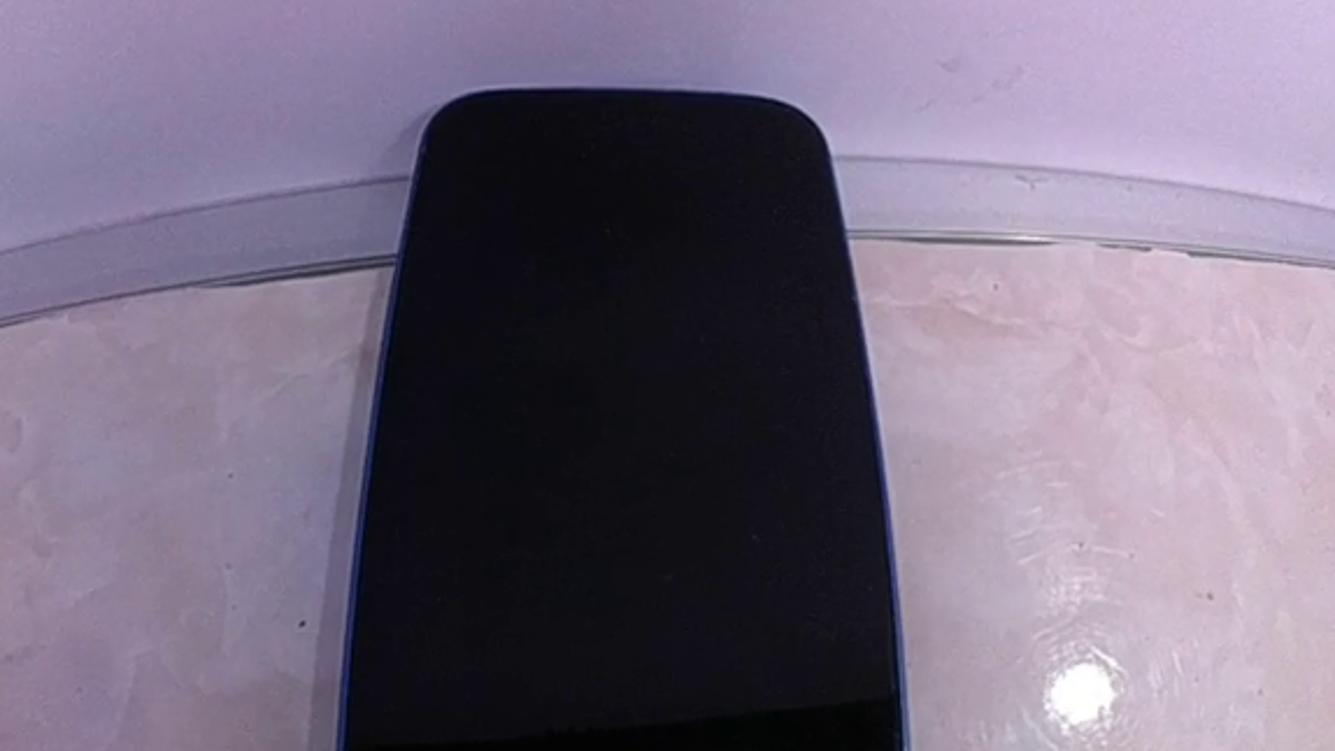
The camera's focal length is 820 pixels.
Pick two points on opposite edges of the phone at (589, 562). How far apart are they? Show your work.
True size ~ 7.0 cm
Opposite edges: (357, 562), (889, 562)
Size in pixels = 889 - 357 = 532 px
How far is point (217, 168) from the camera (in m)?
0.15
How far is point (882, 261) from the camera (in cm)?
13.1
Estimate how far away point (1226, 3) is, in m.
0.11
